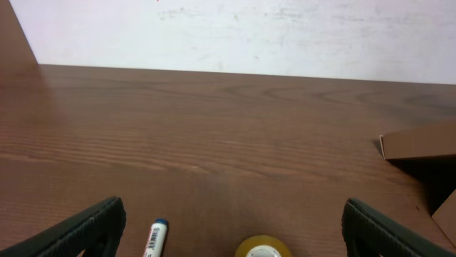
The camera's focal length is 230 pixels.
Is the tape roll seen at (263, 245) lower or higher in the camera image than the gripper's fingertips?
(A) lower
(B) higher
A
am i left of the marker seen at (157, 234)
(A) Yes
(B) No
B
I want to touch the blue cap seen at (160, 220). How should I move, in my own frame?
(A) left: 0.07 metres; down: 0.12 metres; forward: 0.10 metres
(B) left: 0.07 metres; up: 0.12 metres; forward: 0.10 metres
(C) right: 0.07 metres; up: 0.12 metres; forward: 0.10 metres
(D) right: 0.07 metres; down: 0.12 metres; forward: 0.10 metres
A
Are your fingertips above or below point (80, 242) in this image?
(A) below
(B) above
B
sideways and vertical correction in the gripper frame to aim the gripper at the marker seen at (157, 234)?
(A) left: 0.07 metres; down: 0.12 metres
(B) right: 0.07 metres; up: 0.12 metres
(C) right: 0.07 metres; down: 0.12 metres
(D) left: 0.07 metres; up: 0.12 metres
A
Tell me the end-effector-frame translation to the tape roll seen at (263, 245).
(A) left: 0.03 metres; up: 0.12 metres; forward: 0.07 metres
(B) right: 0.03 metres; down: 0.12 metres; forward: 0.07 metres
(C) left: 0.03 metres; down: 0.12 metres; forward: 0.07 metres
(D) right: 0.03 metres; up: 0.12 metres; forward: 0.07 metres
B
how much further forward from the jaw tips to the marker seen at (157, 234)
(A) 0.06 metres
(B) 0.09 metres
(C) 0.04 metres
B
